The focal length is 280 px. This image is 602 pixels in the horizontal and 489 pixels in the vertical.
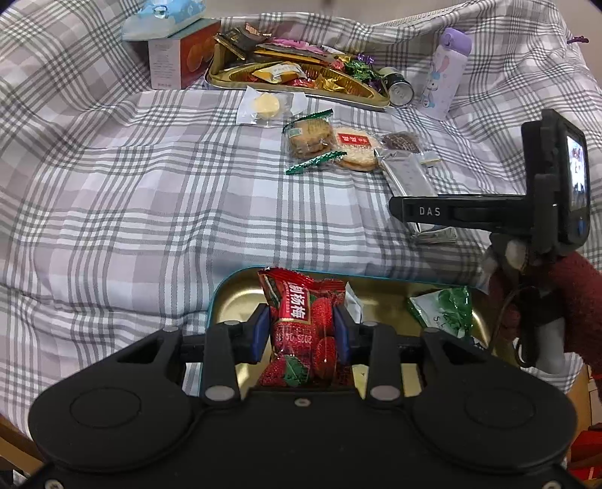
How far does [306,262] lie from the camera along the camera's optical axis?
0.237 meters

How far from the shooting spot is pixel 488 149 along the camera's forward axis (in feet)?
1.373

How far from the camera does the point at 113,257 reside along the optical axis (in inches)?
7.90

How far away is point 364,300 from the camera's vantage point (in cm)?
25.8

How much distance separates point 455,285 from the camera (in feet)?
0.886

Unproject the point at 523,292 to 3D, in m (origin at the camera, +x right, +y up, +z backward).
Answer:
(0.158, -0.033, -0.154)

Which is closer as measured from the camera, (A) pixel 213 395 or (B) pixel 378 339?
(A) pixel 213 395

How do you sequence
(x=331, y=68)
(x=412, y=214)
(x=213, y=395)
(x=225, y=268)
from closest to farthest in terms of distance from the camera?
(x=213, y=395) → (x=412, y=214) → (x=225, y=268) → (x=331, y=68)

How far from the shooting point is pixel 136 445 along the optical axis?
0.122 feet

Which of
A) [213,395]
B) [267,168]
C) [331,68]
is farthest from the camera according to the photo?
[331,68]

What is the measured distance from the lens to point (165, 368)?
0.220 ft

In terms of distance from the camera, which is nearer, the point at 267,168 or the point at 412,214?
the point at 412,214

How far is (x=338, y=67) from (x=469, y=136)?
0.929ft

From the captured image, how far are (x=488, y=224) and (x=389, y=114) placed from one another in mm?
329

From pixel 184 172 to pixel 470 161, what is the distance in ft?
1.406

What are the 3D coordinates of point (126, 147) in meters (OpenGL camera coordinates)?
(-0.211, 0.116, -0.268)

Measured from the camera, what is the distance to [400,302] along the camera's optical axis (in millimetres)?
268

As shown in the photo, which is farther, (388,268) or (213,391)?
(388,268)

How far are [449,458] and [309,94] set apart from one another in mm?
432

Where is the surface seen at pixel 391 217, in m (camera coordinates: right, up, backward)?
(0.092, 0.030, -0.284)

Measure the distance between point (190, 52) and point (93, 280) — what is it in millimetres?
361

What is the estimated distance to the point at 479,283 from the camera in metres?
0.274

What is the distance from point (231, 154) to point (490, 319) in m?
0.356
